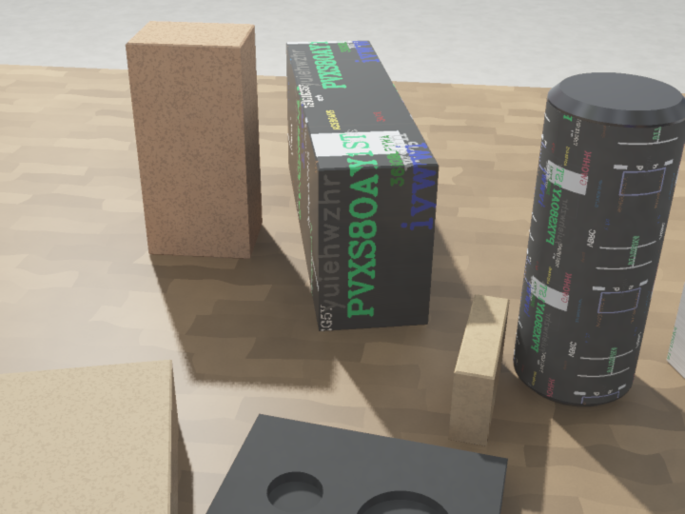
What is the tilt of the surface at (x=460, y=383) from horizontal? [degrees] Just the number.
90

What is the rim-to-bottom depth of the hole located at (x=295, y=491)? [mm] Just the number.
5

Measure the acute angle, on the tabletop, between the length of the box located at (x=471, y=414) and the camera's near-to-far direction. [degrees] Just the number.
15

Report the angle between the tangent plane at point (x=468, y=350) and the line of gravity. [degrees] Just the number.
90

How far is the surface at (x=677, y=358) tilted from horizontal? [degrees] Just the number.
90

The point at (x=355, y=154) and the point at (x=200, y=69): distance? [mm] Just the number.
97

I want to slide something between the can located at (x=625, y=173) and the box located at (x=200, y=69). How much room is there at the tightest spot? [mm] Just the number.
160

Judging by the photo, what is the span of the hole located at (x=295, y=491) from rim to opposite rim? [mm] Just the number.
21

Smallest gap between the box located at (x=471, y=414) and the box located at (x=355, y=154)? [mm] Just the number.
31

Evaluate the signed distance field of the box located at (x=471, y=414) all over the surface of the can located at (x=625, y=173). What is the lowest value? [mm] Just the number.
5

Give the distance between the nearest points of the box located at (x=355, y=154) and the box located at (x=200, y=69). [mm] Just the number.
22

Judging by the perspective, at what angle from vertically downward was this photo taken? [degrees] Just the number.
61

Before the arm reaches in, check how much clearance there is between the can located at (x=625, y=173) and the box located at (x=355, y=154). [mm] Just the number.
47

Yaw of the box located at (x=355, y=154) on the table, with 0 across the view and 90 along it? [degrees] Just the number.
83

